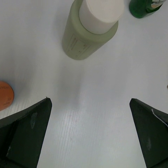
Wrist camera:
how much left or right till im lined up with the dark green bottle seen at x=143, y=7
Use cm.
11.2 right
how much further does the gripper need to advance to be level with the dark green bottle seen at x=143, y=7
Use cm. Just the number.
24.5
